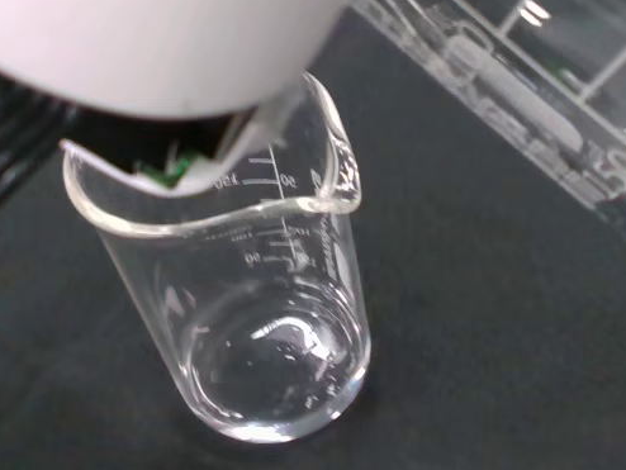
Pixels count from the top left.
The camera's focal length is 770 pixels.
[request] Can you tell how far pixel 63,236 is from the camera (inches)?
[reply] 12.2
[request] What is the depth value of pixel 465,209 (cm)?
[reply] 29.0
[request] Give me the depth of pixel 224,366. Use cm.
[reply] 25.3
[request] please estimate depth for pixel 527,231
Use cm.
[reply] 27.8
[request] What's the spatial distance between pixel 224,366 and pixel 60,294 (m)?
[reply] 0.077
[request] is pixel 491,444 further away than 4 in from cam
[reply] yes
